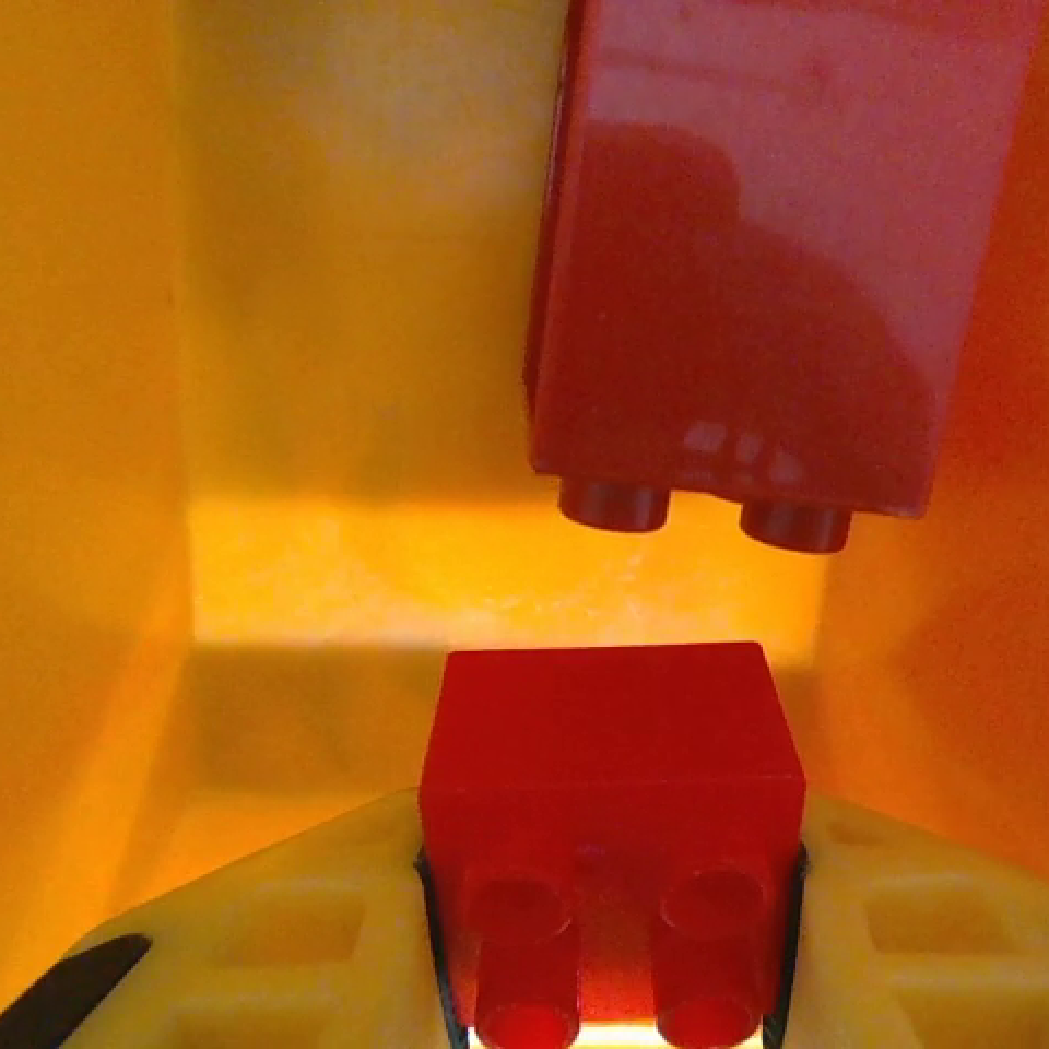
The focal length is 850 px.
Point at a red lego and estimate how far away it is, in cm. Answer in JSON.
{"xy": [615, 792], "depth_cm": 6.8}
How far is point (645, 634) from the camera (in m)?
0.14
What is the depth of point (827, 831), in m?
0.08
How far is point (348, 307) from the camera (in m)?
0.12
